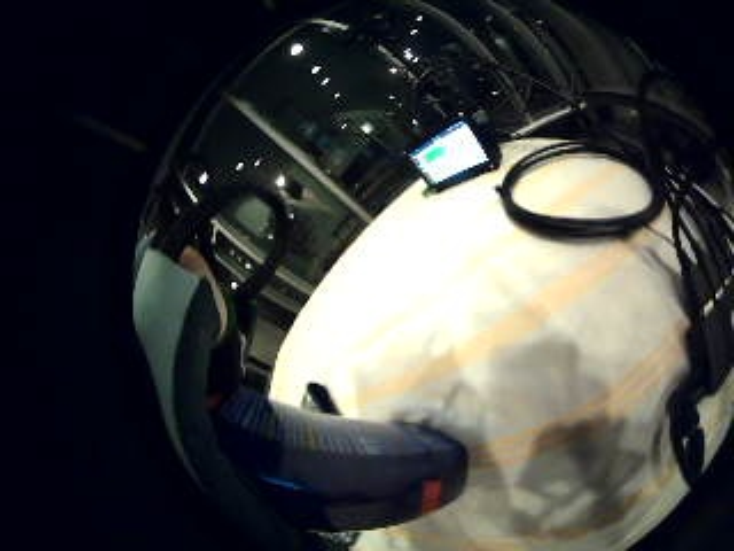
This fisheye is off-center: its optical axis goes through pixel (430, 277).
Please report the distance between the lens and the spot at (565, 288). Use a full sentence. The z-distance from the camera to the spot at (565, 288) is 4.1 inches.
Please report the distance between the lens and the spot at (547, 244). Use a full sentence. The z-distance from the camera to the spot at (547, 244) is 5.1 inches.
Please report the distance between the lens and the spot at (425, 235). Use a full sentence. The z-distance from the camera to the spot at (425, 235) is 10.3 inches.
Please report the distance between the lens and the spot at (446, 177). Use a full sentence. The z-distance from the camera to the spot at (446, 177) is 11.8 inches.
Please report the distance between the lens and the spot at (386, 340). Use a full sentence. The z-distance from the camera to the spot at (386, 340) is 7.3 inches.
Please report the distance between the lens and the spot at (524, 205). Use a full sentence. The z-distance from the camera to the spot at (524, 205) is 6.7 inches.
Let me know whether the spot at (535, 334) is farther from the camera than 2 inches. yes
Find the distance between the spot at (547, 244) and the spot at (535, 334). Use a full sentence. The direct distance between the spot at (547, 244) and the spot at (535, 334) works out to 2.9 inches.
